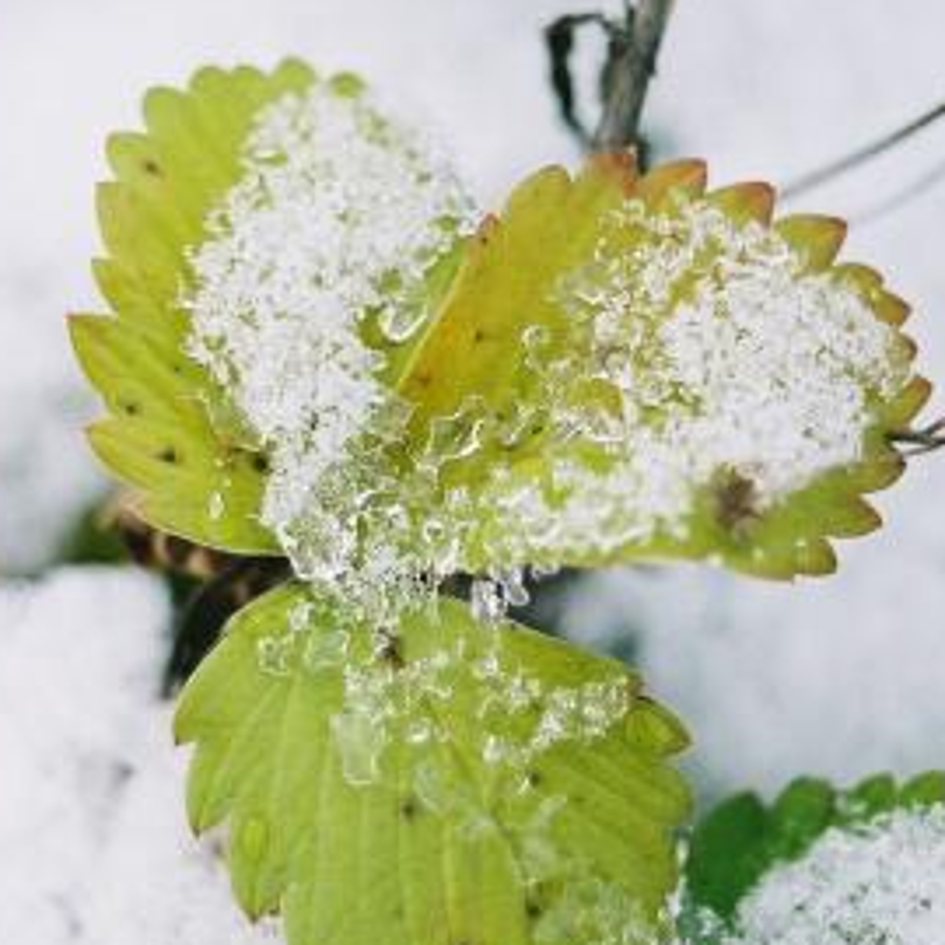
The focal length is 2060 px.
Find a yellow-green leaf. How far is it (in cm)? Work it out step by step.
Pixel: (659, 376)
Edge pixels: (400, 376), (925, 390)
Apparent size = √((925 − 400)² + (390 − 376)²) = 525 px
Actual size ≈ 3.1 cm
Distance from the camera = focal length × actual size ÷ apparent size = 2060 × 3.1 ÷ 525 = 12.2 cm
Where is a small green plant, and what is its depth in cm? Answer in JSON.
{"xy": [446, 484], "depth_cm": 12.2}
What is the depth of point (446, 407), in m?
0.122
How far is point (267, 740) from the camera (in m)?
0.119
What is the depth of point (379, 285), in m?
0.127
